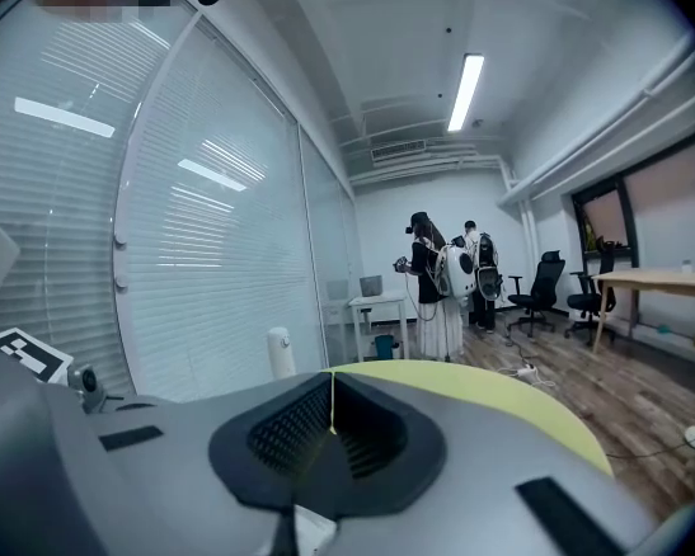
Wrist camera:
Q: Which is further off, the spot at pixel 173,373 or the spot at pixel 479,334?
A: the spot at pixel 479,334
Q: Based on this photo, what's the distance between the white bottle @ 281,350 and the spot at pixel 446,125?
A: 3.89 m
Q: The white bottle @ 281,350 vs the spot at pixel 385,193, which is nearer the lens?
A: the white bottle @ 281,350
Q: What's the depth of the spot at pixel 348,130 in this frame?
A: 2.62 m
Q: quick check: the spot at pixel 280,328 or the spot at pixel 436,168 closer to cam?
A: the spot at pixel 280,328
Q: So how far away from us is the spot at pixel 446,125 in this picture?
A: 2.52 m
